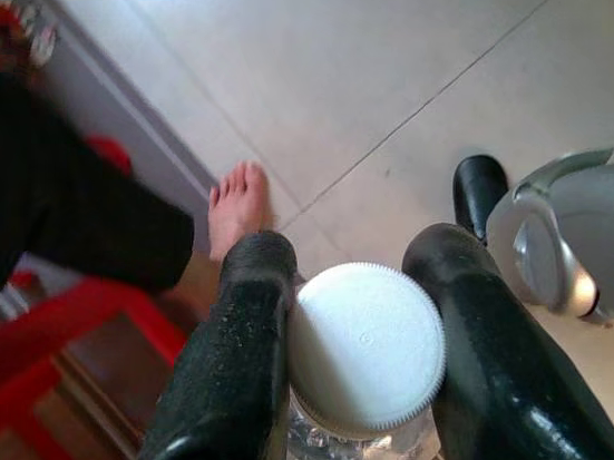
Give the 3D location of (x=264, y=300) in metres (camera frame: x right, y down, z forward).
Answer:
(-0.006, 0.011, 0.069)

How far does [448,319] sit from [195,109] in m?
0.68

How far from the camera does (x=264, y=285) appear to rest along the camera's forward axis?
0.239 feet

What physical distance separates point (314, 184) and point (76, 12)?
46.3cm

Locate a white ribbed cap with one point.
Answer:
(366, 348)

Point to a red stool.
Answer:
(60, 343)

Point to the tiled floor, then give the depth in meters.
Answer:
(406, 66), 0.603 meters

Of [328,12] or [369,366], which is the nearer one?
[369,366]

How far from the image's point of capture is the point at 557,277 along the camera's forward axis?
10.85 inches

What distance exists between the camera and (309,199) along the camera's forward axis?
68.4 cm

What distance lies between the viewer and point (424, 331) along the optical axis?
7.2cm

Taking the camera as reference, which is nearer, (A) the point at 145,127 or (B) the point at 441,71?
(B) the point at 441,71

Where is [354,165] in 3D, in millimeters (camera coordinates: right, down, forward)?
(69, -93, 652)

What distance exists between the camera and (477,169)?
0.59 meters

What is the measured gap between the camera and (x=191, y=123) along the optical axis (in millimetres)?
705

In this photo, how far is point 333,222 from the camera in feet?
2.22

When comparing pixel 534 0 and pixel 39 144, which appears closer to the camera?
pixel 39 144

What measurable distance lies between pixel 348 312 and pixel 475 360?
0.02 meters

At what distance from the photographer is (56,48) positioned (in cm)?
73.2
